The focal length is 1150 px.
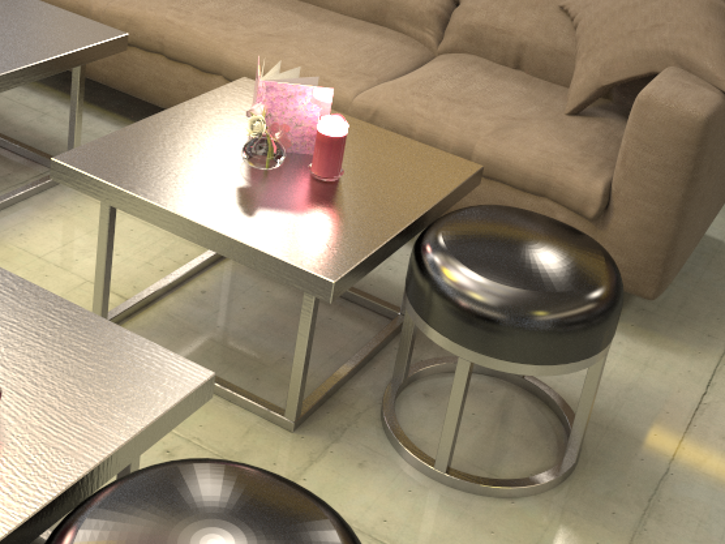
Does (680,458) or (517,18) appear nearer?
(680,458)

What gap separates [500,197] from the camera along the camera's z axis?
9.20ft

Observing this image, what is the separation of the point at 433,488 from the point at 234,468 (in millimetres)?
768

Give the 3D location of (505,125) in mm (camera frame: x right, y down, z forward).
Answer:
(353, -359, 2822)

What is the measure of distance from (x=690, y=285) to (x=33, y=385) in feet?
6.41

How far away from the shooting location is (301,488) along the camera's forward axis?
1582 mm

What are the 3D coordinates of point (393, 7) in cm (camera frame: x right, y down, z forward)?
(9, -76, 327)

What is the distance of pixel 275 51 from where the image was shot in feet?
10.0

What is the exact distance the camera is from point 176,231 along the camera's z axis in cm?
220

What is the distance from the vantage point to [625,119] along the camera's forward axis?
2983 millimetres

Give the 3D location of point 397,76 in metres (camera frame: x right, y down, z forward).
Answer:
(0.09, -0.53, 3.09)

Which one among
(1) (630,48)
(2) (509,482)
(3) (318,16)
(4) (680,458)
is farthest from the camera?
(3) (318,16)

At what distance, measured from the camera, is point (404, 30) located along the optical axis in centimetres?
329

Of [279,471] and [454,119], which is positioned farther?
[454,119]

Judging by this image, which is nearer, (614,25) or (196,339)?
(196,339)

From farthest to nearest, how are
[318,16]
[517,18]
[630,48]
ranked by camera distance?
[318,16], [517,18], [630,48]

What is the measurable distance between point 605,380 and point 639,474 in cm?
31

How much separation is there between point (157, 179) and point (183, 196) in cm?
8

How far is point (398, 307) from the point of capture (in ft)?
9.01

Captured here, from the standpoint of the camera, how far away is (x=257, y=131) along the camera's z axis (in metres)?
2.32

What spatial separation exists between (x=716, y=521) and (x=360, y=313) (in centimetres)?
91

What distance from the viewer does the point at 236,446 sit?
2286 mm

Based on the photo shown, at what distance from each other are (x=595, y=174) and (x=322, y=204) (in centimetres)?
75
